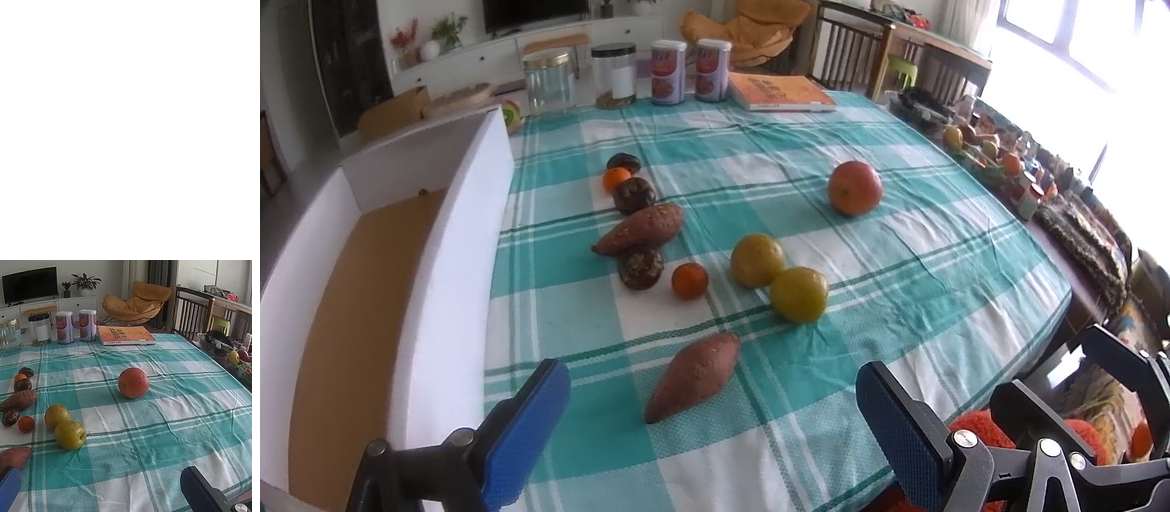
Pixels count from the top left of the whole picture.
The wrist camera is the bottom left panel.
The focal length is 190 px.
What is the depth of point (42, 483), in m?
0.27
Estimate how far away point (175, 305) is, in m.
2.07
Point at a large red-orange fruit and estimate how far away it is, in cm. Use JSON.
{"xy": [133, 382], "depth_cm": 39.2}
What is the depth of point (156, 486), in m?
0.26
